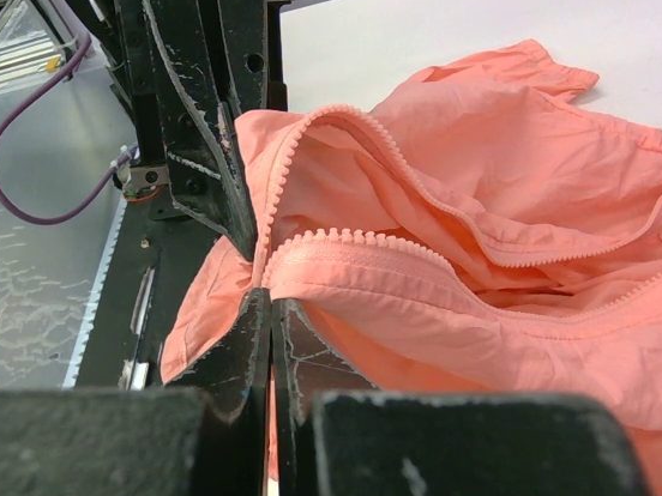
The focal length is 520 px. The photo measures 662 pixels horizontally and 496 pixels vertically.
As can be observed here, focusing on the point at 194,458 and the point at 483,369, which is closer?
the point at 194,458

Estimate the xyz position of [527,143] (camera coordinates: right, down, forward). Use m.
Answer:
(0.132, -0.072, 0.367)

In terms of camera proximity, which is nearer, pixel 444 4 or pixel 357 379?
pixel 357 379

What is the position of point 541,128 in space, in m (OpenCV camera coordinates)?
(0.144, -0.082, 0.371)

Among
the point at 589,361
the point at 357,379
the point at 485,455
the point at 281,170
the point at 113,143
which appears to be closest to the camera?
the point at 485,455

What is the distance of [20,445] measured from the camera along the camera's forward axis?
3.0 centimetres

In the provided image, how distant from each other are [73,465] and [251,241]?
0.153 meters

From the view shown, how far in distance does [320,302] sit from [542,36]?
54.2 cm

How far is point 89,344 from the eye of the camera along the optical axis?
0.445 metres

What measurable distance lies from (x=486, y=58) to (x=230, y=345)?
20.07 inches

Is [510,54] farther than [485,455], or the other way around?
[510,54]

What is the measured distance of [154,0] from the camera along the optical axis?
199mm

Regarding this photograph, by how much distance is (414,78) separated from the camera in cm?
51.9

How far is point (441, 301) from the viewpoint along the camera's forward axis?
17.0 cm

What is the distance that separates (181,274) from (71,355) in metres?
0.120

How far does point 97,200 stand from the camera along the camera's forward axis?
22.28 inches

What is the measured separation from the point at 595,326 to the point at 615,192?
0.151 metres

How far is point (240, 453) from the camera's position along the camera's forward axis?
0.156 ft

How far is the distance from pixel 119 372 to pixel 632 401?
0.364 meters

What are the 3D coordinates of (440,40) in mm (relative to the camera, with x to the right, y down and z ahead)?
(125, -240, 607)

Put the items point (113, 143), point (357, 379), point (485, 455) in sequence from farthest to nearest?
point (113, 143)
point (357, 379)
point (485, 455)

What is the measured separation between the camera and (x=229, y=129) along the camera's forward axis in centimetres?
19.9

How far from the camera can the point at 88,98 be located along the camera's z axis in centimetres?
71.4
